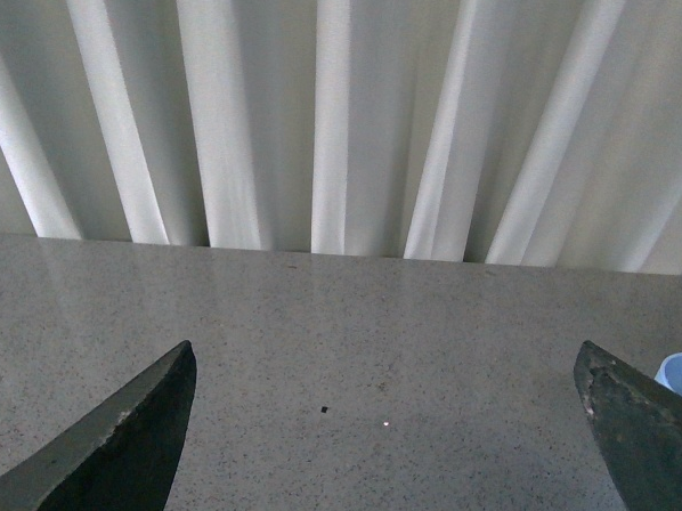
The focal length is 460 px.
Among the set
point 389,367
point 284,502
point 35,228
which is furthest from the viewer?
point 35,228

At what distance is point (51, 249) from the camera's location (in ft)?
2.180

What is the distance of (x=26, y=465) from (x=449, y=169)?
1.818ft

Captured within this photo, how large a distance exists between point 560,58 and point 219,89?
0.387 meters

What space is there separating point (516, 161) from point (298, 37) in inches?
12.37

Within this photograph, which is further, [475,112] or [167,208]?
[167,208]

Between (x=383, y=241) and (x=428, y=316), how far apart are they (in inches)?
6.42

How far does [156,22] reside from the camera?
531 mm

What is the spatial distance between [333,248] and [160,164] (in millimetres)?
260

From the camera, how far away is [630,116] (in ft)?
1.796

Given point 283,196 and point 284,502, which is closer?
point 284,502

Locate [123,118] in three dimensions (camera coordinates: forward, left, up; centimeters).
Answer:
(55.6, 26.6, 16.8)

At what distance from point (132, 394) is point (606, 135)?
0.622 meters

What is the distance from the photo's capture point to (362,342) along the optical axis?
19.86 inches

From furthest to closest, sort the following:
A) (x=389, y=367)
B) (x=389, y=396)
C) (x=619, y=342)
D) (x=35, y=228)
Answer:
(x=35, y=228) → (x=619, y=342) → (x=389, y=367) → (x=389, y=396)

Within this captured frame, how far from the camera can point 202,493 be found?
35.2cm

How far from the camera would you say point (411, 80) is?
21.78 inches

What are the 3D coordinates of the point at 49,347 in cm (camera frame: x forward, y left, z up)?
(48.6, 31.6, -10.0)

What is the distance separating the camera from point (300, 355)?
0.486 meters

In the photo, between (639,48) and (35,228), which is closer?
(639,48)

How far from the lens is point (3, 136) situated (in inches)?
23.00

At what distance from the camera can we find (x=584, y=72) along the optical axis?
482 mm

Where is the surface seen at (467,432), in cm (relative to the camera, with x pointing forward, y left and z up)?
(40.5, -11.3, -15.9)
